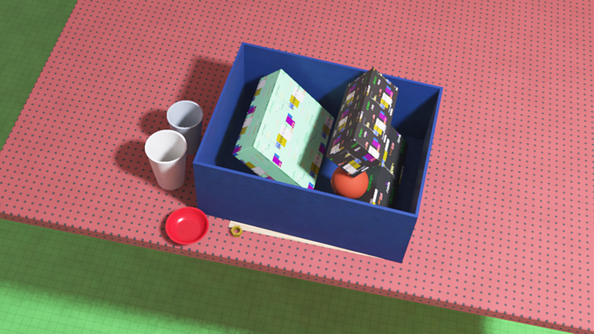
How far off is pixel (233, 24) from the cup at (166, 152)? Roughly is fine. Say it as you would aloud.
forty-two centimetres

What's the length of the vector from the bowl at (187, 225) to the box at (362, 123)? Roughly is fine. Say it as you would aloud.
thirty-nine centimetres

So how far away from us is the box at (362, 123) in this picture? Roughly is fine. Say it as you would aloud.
one hundred thirty-six centimetres

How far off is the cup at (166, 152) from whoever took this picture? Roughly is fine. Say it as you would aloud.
one hundred fifty-one centimetres

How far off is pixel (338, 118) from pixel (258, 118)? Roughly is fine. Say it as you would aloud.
fifteen centimetres

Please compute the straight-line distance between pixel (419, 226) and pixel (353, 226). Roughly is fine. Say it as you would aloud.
eighteen centimetres

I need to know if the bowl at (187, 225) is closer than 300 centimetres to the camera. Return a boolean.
true

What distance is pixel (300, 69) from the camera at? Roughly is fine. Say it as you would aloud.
one hundred fifty-four centimetres

